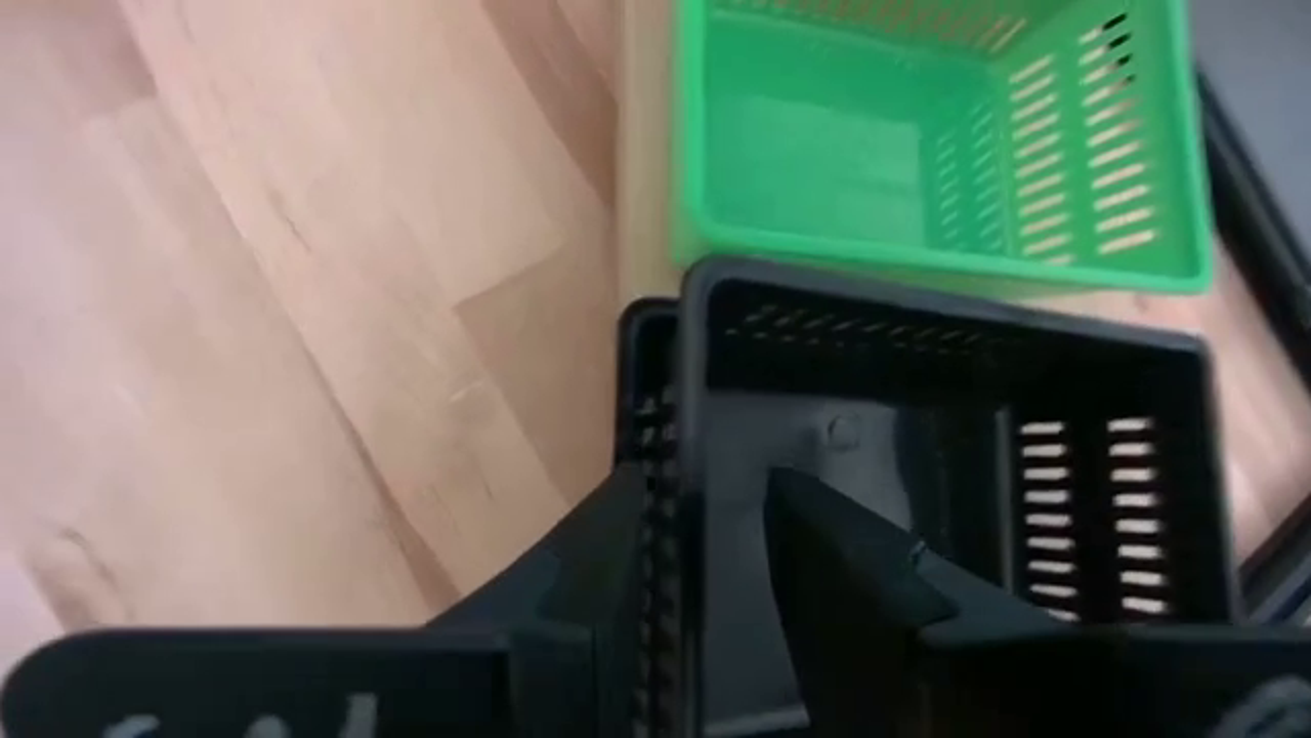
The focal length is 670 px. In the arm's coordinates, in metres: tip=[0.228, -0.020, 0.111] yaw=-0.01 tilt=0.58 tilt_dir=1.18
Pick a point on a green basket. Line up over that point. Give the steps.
Green basket: pixel (939, 142)
Going straight down, the gripper lands at: (595, 487)
Gap right in the image: about 0.134 m
Gap up in the image: about 0.136 m
Image right, in the arm's axes = (cos(yaw), sin(yaw)) = (cos(-0.01), sin(-0.01)) = (1.000, -0.010)
Image up, in the arm's axes = (-sin(yaw), cos(yaw)) = (0.010, 1.000)
Move = gap right * image right + gap up * image up = 0.134 * (1.000, -0.010) + 0.136 * (0.010, 1.000) = (0.135, 0.135) m
Target = tip + move = (0.228, -0.020) + (0.135, 0.135) = (0.363, 0.115) m
Distance to move = sqrt(0.135^2 + 0.135^2) = 0.191 m
Lined up before moving (within 0.02 m)? 0.191 >= 0.02, so no
